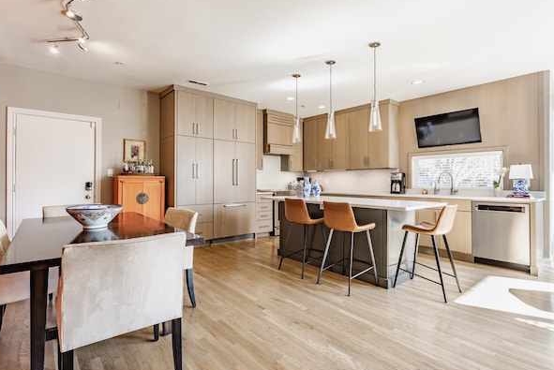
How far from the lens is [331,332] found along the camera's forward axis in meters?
2.19

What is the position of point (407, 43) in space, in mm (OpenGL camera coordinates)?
(1349, 1470, -3172)

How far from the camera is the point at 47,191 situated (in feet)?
12.9

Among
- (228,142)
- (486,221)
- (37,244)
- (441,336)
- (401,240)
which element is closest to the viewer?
(37,244)

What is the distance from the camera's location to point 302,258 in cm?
404

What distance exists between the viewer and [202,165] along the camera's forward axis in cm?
485

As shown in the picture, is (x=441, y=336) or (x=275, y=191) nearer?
(x=441, y=336)

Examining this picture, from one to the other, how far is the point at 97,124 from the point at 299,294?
3.67 m

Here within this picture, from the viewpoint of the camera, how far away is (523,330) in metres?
2.24

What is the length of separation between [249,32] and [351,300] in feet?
8.81

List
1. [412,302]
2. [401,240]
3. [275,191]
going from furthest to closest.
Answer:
[275,191]
[401,240]
[412,302]

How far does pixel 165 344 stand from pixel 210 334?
11.7 inches

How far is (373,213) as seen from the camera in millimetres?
3250

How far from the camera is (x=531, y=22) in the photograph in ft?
9.07

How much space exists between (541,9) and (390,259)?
2511 millimetres

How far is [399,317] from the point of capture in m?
2.44

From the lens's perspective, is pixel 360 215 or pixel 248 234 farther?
pixel 248 234

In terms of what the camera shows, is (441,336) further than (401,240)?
No

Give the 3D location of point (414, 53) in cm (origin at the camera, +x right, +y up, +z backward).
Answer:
(154, 147, -343)

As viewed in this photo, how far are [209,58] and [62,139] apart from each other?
7.64 feet

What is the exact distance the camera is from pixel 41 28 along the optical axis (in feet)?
9.28

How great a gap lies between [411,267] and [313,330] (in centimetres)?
178

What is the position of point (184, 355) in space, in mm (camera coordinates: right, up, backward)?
(-571, -1046, -1881)
